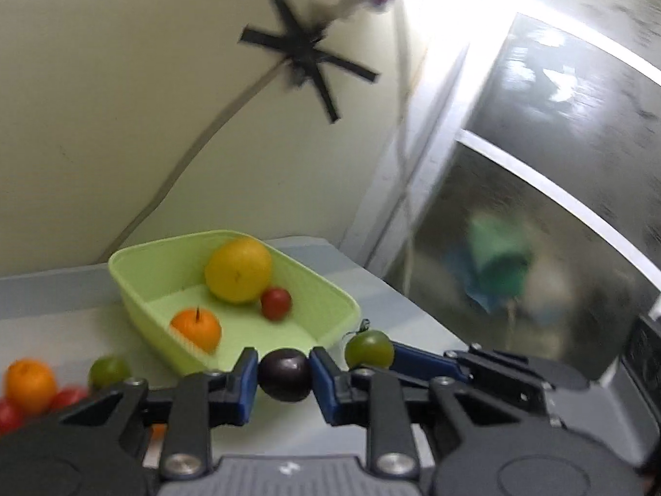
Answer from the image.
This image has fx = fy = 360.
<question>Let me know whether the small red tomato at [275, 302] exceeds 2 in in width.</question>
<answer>nope</answer>
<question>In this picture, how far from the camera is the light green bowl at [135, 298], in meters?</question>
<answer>0.224 m</answer>
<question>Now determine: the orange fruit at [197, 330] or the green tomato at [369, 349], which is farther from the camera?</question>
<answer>the orange fruit</answer>
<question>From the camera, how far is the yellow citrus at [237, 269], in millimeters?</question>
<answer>308 mm</answer>
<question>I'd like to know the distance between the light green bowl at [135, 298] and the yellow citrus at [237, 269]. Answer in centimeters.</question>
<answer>10.5 cm</answer>
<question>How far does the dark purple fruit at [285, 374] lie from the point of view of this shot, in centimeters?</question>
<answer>13.8 cm</answer>
